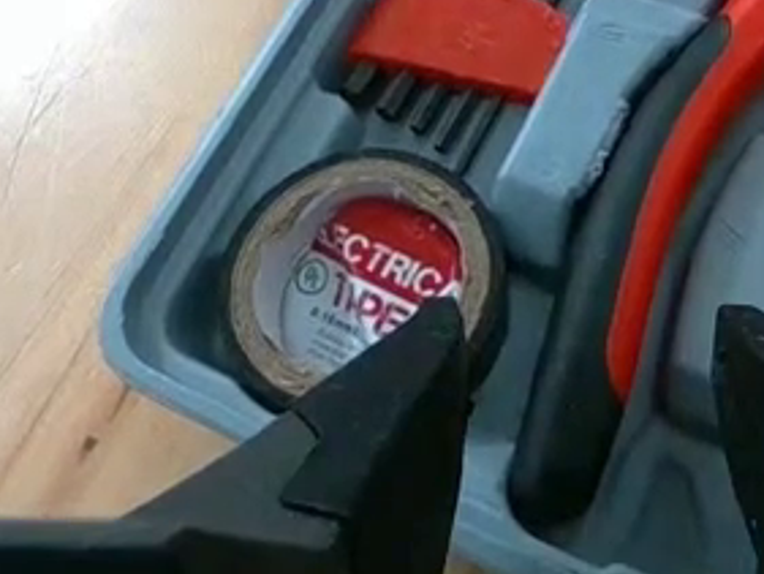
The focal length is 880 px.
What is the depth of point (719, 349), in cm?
10.5
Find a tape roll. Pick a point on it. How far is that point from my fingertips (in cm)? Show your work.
Where the fingertips would meet: at (588, 344), depth: about 11.0 cm
Tape roll: at (368, 270), depth: about 13.6 cm
Ahead = object depth - fingertip depth = 13.6 - 11.0 = 2.6 cm
Right of the fingertips: about -3.1 cm
Down from the fingertips: about -0.7 cm
Straight-line distance = sqrt(ahead^2 + right^2 + down^2) = sqrt(2.6^2 + (-3.1)^2 + (-0.7)^2) = 4.1 cm
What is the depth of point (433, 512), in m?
0.085
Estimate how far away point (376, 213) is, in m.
0.140
